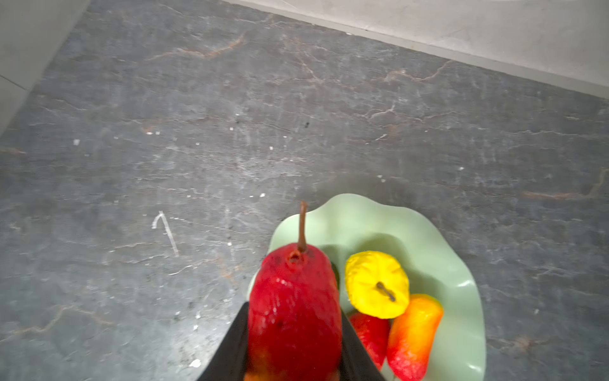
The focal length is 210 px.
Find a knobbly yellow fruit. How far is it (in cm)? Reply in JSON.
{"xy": [375, 275], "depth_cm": 21.8}
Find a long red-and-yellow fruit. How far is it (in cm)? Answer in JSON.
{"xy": [415, 324], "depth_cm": 20.7}
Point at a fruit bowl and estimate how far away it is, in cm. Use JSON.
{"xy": [352, 225], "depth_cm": 25.4}
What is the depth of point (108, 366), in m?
0.276
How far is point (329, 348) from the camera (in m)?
0.070
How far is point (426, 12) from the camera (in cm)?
31.0
